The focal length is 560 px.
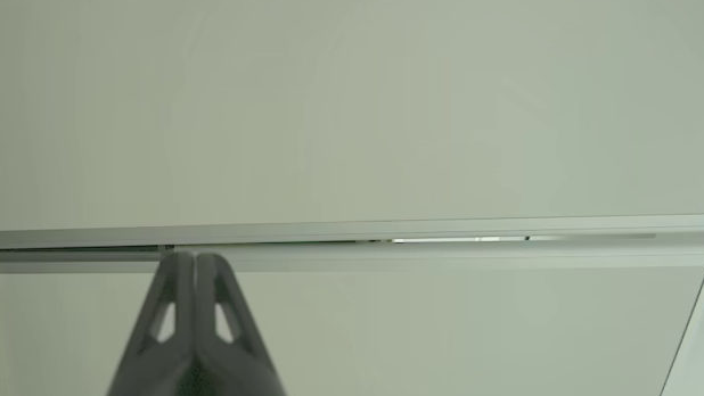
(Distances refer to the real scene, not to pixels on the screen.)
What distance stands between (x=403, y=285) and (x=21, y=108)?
0.567 m

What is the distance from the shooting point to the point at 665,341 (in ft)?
3.202

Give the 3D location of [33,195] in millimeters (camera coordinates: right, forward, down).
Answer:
(-401, 647, -8)

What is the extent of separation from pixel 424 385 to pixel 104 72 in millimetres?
668

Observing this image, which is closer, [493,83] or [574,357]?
[493,83]

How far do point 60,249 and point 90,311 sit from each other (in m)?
0.101

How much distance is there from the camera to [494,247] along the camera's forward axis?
0.839 metres

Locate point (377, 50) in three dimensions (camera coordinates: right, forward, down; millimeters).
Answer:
(27, 679, -171)

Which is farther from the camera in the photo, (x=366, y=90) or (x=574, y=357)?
(x=574, y=357)

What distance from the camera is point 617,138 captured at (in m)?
0.797

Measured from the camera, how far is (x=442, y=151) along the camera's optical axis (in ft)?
2.471

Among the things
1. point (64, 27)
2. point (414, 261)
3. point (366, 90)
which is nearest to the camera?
point (64, 27)

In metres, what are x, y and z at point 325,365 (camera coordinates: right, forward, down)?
(-0.039, 0.862, 0.256)

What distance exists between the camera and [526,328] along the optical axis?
91.2 centimetres

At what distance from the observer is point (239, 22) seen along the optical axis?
0.629 m

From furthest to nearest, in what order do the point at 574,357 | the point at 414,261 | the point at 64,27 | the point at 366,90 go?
the point at 574,357 → the point at 414,261 → the point at 366,90 → the point at 64,27

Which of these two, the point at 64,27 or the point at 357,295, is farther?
the point at 357,295

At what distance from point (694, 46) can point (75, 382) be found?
924 mm

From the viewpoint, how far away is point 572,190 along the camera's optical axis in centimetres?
81.7

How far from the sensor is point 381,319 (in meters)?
0.849

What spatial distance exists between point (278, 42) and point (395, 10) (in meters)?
0.134

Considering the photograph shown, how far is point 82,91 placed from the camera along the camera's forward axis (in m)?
0.614

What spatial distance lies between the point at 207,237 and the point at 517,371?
21.17 inches
